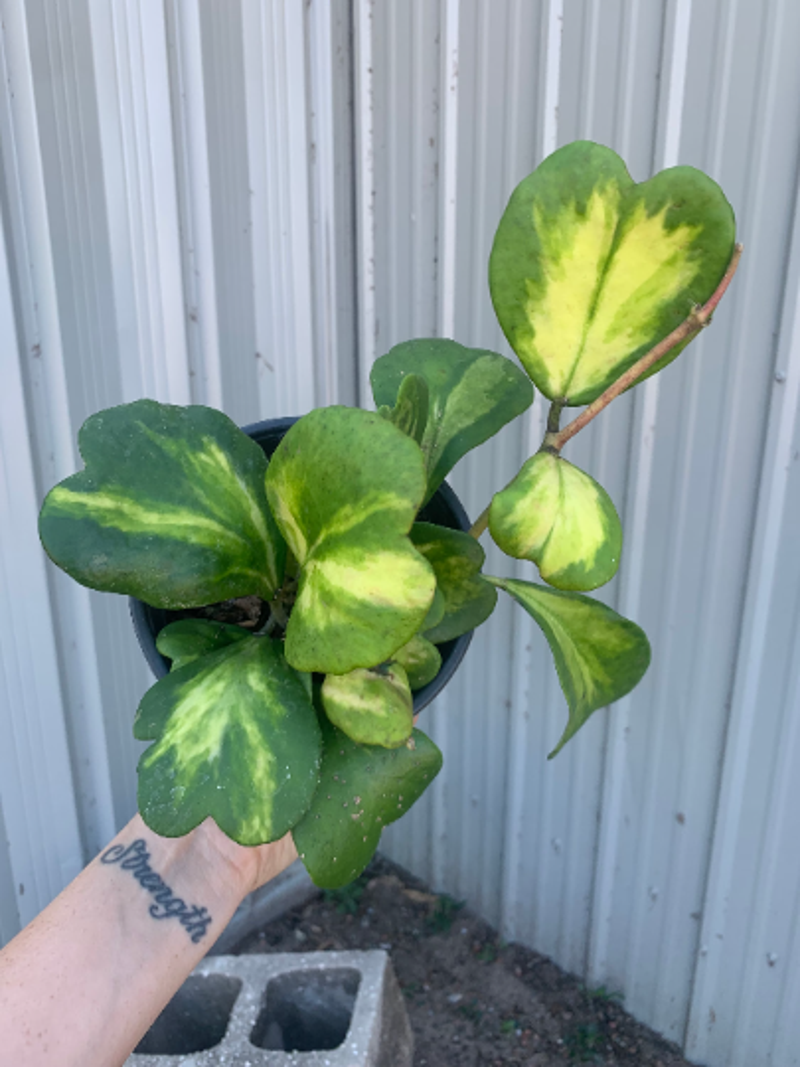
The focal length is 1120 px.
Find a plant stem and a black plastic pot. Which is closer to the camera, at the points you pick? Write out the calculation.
Plant stem: pixel (648, 358), depth ≈ 37.0 cm
Black plastic pot: pixel (431, 510), depth ≈ 47.0 cm
Comparison: 37.0 < 47.0
Closer: plant stem
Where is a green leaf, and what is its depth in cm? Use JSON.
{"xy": [603, 265], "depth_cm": 38.3}
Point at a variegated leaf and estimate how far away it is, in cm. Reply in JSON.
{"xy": [350, 538], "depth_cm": 35.6}
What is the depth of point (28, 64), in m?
0.658
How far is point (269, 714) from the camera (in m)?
0.381
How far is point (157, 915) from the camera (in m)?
0.526
